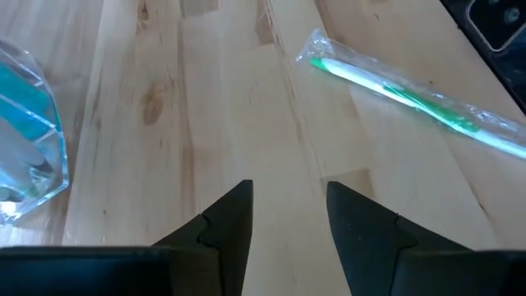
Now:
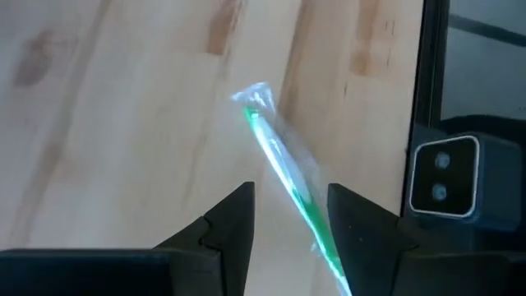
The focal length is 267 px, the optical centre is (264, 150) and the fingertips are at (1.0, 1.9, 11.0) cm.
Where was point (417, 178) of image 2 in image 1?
[481, 22]
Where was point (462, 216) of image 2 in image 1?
out of view
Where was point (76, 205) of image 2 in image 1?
[221, 179]
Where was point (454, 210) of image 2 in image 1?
out of view
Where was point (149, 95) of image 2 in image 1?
[237, 87]
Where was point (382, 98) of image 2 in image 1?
[410, 6]
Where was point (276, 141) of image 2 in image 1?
[348, 66]
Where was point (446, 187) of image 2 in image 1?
[518, 7]
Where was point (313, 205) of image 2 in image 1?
[407, 91]
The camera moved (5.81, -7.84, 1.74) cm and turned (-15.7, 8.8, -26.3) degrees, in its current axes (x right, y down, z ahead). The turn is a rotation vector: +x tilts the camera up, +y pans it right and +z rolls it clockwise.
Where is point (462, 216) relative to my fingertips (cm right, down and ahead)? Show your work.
Match in image 1: out of view, so can't triangulate
Depth ≈ 13.0 cm
Right of the camera = (x - centre x) × depth / focal length = (462 - 264) × 13.0 / 267 = 9.6 cm
Down from the camera = (y - centre y) × depth / focal length = (216 - 150) × 13.0 / 267 = 3.2 cm
Offset = (right, down, depth) - fingertips = (9.6, 3.2, 13.0) - (1.0, 1.9, 11.0) = (8.6, 1.3, 2.0) cm
Between the fingers? no
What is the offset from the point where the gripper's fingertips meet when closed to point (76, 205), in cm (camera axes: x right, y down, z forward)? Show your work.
Match in image 1: (221, 179)
Lens distortion: small
Corrected for the turn = (221, 179) rotated by (15.7, -8.8, 26.3) degrees = (186, 74)
Parallax in y = 74 - 205 = -131 px
Pixels from centre = 74 - 150 = -76 px
Depth = (focal length × move down - pixels from centre × move ahead) / parallax = (267 × (-7.84) - (-76) × 1.74) / (-131) = (-2093.28 - (-132.24)) / (-131) = -1961.04 / (-131) = 15.0 cm
Right of the camera ≈ -10.8 cm
Down from the camera ≈ 3.2 cm
Offset = (right, down, depth) - fingertips = (-10.8, 3.2, 15.0) - (1.0, 1.9, 11.0) = (-11.8, 1.3, 4.0) cm
Between the fingers? no
